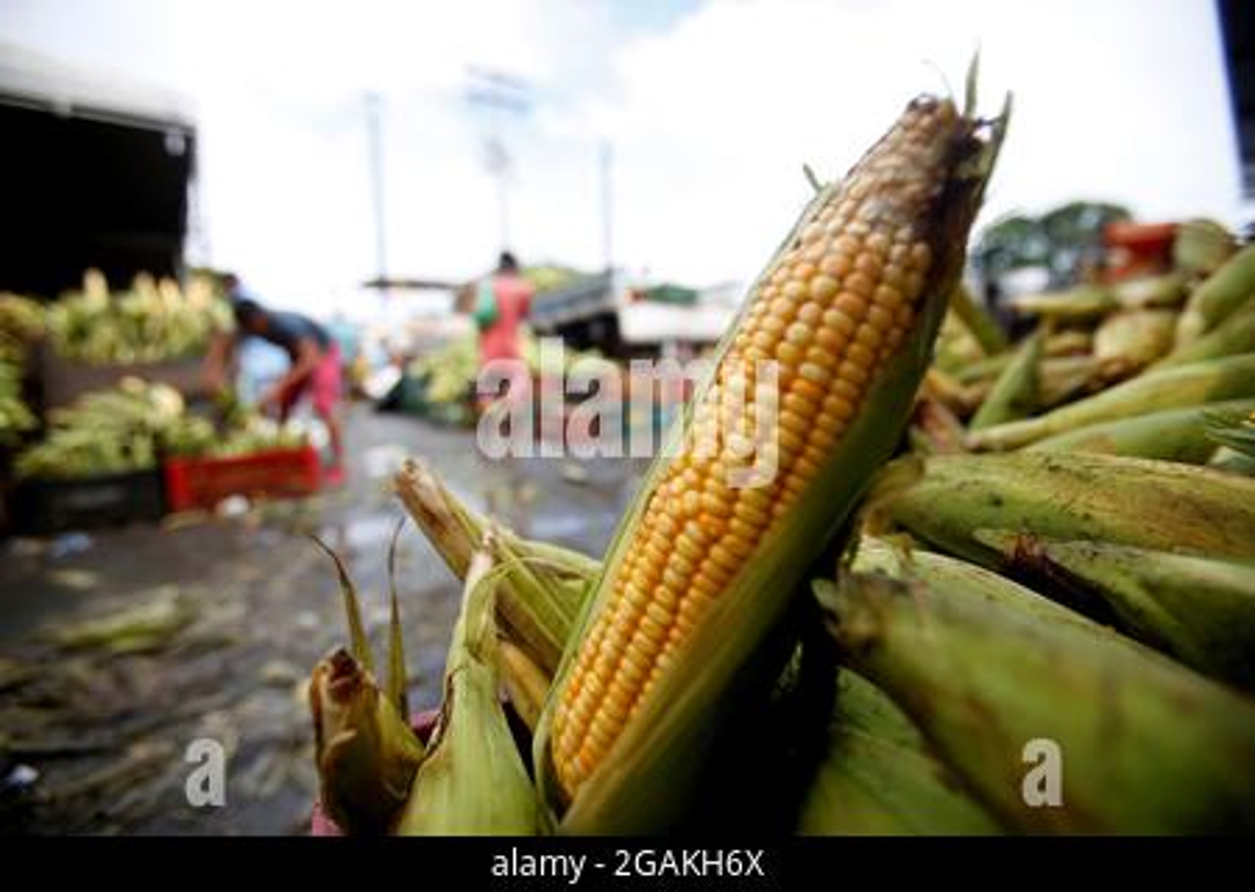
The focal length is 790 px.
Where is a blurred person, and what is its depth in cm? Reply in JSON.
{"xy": [299, 372], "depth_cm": 369.8}
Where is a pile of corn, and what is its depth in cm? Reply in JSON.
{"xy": [138, 321], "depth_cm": 343.4}
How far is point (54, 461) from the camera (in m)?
2.956
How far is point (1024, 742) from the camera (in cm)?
75.7
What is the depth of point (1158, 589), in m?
0.865
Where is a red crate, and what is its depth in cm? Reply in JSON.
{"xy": [241, 478], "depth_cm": 323.9}
